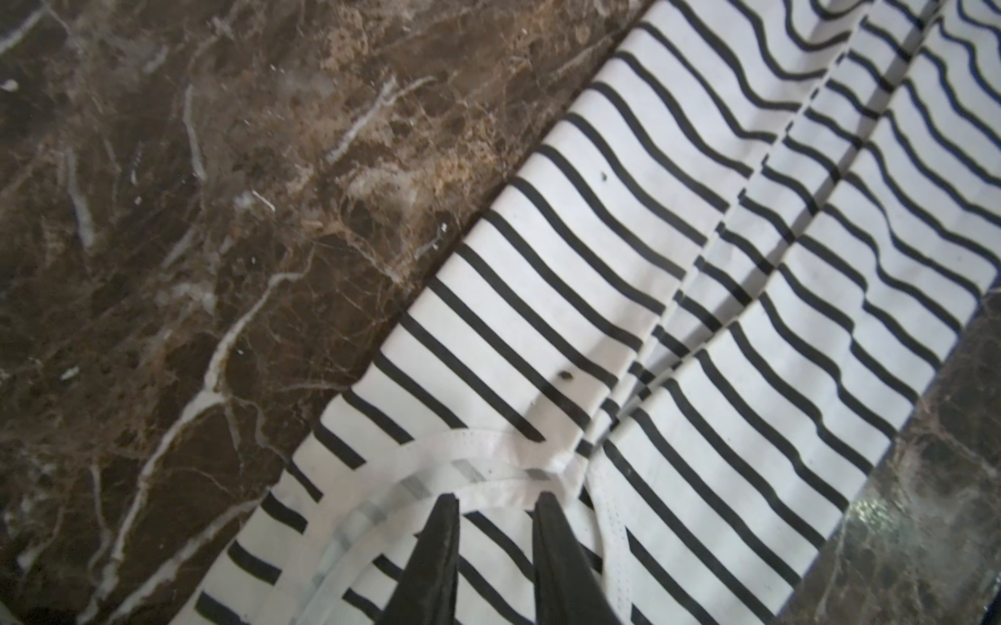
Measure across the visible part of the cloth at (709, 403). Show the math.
Physical size ≈ 19.8 cm
Opposite edges: (470, 231), (849, 503)
Apparent size = √((849 - 470)² + (503 - 231)²) = 467 px
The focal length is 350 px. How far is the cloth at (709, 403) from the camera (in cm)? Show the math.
Distance = focal length · physical size / apparent size = 350 · 19.8 / 467 = 14.8 cm
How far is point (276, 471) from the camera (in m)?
0.148
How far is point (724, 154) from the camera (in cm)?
16.4
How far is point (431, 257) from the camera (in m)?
0.157
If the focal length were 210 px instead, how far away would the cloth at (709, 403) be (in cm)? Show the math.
Distance = focal length · physical size / apparent size = 210 · 19.8 / 467 = 8.9 cm
